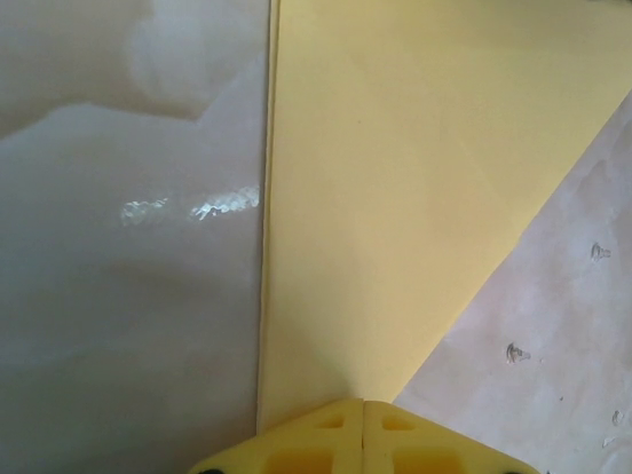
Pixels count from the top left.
end effector lateral offset to the paper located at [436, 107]: 1.6 centimetres right
the paper z-depth: 10.0 centimetres
up-down alignment to the paper, tool frame: 5.9 centimetres up
